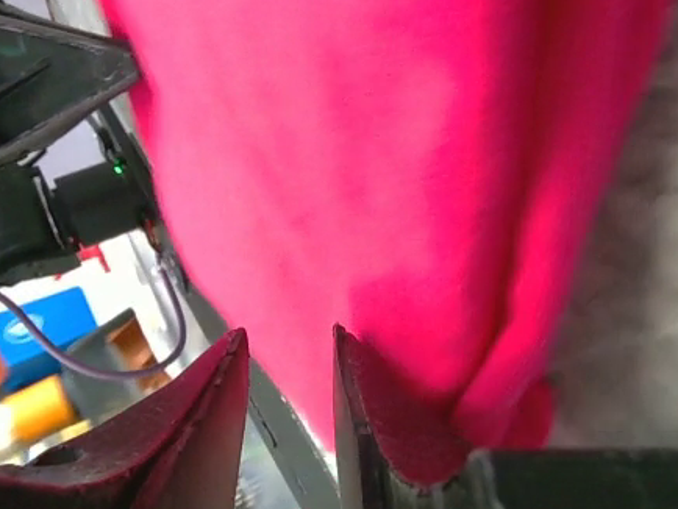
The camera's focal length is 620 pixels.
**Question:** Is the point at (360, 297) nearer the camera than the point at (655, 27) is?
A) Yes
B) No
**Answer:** B

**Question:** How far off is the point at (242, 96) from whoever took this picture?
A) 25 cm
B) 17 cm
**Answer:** B

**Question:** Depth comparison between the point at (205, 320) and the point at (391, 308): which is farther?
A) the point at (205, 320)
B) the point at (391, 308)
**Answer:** A

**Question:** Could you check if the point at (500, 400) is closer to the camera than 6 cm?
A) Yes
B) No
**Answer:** B

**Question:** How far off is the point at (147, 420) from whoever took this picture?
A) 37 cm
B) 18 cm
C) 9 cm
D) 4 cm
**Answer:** C

